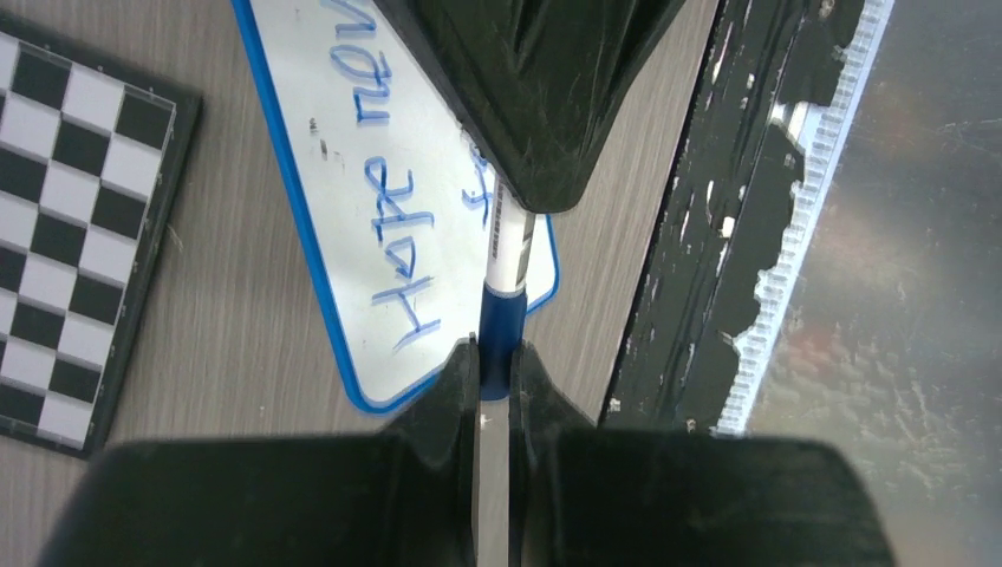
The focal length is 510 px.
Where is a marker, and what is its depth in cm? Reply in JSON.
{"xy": [513, 223], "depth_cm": 11.5}
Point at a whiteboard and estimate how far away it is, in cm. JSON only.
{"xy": [388, 176], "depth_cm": 26.0}
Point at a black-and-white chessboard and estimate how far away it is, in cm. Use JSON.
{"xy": [95, 118], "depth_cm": 36.1}
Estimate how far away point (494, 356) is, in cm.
12.4
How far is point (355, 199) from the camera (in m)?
0.24
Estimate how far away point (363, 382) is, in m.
0.24
